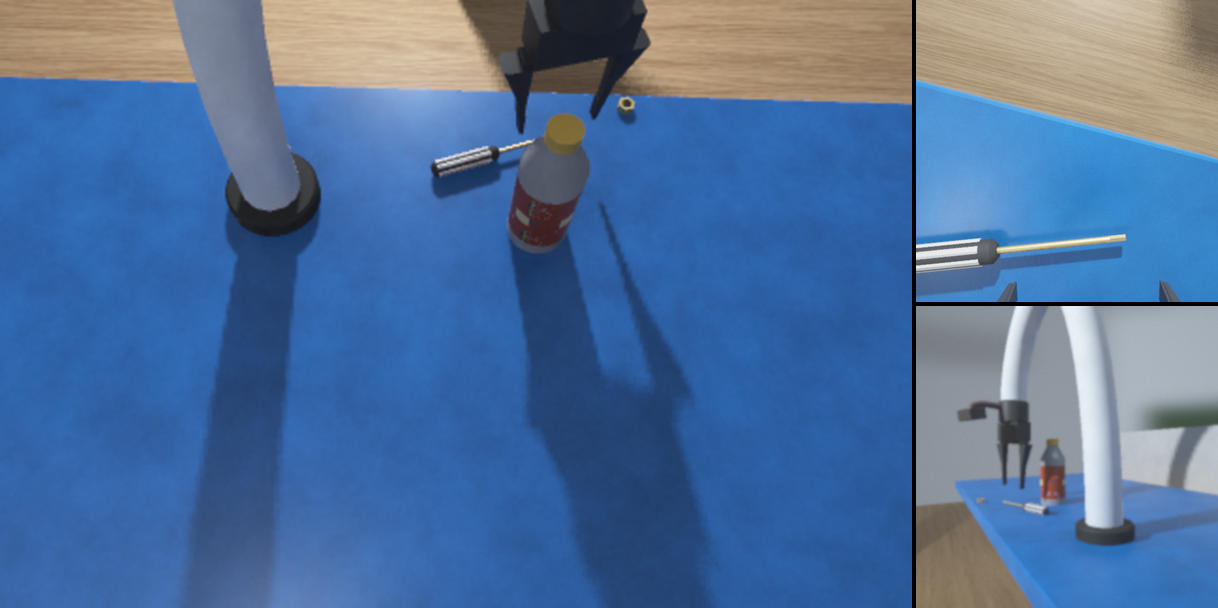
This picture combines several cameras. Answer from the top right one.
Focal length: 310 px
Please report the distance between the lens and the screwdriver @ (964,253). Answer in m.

0.186 m from the camera.

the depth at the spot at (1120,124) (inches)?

Depth: 38.3 in.

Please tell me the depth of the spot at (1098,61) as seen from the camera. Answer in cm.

Looks like 94.9 cm.

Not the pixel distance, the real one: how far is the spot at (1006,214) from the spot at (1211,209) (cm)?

About 13.2 cm, straight-line.

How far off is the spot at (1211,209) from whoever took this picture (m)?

About 0.192 m from the camera.

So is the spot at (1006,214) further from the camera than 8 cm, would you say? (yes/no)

Yes.

